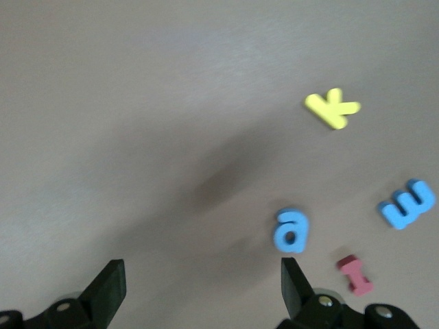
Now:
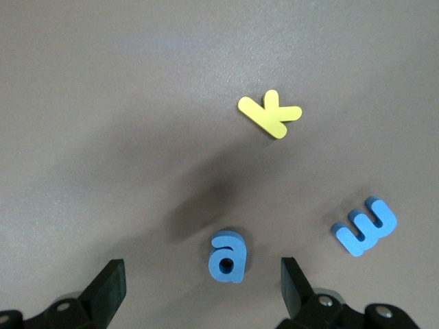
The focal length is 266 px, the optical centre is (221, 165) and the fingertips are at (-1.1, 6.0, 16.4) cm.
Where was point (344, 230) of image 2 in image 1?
[389, 207]
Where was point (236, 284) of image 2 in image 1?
[298, 253]
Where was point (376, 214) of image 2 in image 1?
[417, 193]
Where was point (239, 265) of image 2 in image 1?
[301, 237]
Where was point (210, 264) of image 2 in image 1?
[275, 237]
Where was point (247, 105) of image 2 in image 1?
[313, 101]
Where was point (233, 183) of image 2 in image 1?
[296, 168]
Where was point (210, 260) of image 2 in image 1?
[275, 233]
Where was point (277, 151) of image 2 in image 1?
[335, 140]
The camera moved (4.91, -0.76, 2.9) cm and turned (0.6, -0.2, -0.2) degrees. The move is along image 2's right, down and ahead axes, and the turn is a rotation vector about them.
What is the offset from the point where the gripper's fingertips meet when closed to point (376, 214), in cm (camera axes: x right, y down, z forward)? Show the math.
Same point in image 1: (417, 193)
Lens distortion: small
Without the rotation = (417, 193) rotated by (-0.6, 0.2, 0.2) degrees = (419, 197)
Parallax in x = 419 - 376 = 43 px
Pixels from centre = 419 - 221 = 198 px
Depth = (focal length * move right - pixels from centre * move ahead) / parallax = (266 * 4.91 - 198 * 2.9) / 43 = (1306.06 - 574.2) / 43 = 731.86 / 43 = 17.0 cm
Right of the camera = (x - centre x) * depth / focal length = (376 - 221) * 17.0 / 266 = 9.9 cm
Down from the camera = (y - centre y) * depth / focal length = (214 - 165) * 17.0 / 266 = 3.1 cm
From the fingertips = (right, down, depth) - fingertips = (9.9, 3.1, 17.0) - (-1.1, 6.0, 16.4) = (11.0, -2.9, 0.6) cm
Between the fingers? no
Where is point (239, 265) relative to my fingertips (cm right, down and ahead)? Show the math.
Same point in image 1: (301, 237)
Lens distortion: small
Without the rotation = (301, 237) rotated by (-0.6, 0.2, 0.2) degrees = (302, 240)
Parallax in x = 302 - 239 = 63 px
Pixels from centre = 302 - 221 = 81 px
Depth = (focal length * move right - pixels from centre * move ahead) / parallax = (266 * 4.91 - 81 * 2.9) / 63 = (1306.06 - 234.9) / 63 = 1071.16 / 63 = 17.0 cm
Right of the camera = (x - centre x) * depth / focal length = (239 - 221) * 17.0 / 266 = 1.2 cm
Down from the camera = (y - centre y) * depth / focal length = (265 - 165) * 17.0 / 266 = 6.4 cm
From the fingertips = (right, down, depth) - fingertips = (1.2, 6.4, 17.0) - (-1.1, 6.0, 16.4) = (2.3, 0.4, 0.6) cm
Between the fingers? maybe
